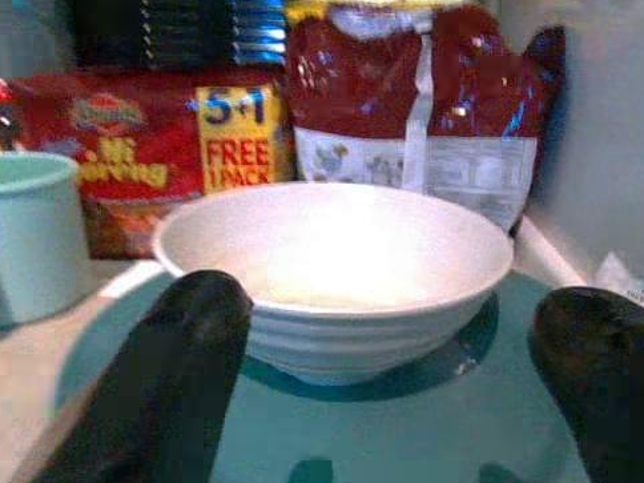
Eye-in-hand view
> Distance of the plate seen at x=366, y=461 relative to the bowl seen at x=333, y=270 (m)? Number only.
0.137
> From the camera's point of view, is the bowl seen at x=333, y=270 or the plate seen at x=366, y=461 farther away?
bowl
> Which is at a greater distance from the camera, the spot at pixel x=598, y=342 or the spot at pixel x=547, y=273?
spot at pixel x=547, y=273
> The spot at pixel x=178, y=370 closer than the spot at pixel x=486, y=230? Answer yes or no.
yes
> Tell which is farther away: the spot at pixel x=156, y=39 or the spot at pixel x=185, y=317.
spot at pixel x=156, y=39
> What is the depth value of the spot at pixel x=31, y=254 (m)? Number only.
0.285
